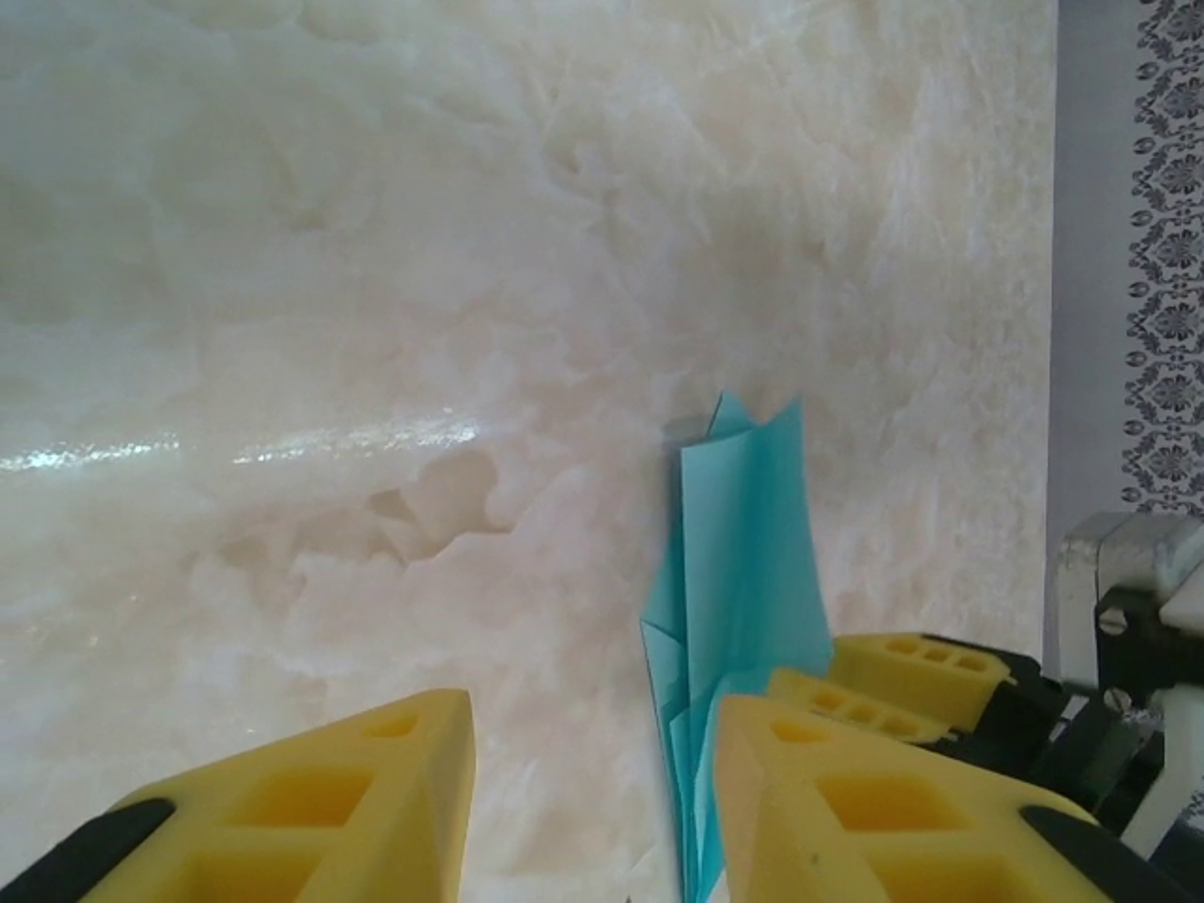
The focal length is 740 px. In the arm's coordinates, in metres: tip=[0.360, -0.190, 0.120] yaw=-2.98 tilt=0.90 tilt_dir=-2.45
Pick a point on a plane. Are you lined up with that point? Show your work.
Plane: at (744, 565)
Where the gripper would land, going straight down: (252, 595)
Error right in the image: about 0.192 m
Error up in the image: about -0.018 m, ignoring height (the point only appears above the landing spot because of the viewpoint)
Image right, in the arm's axes = (cos(yaw), sin(yaw)) = (cos(-2.98), sin(-2.98)) = (-0.987, -0.161)
Image up, in the arm's axes = (-sin(yaw), cos(yaw)) = (0.161, -0.987)
Move = error right * image right + error up * image up = 0.192 * (-0.987, -0.161) + (-0.018) * (0.161, -0.987) = (-0.192, -0.013) m
Target = tip + move = (0.360, -0.190) + (-0.192, -0.013) = (0.168, -0.203) m
Length of the move = sqrt((-0.192)^2 + (-0.013)^2) = 0.192 m
Lined up (within 0.02 m)? 0.192 >= 0.02, so no
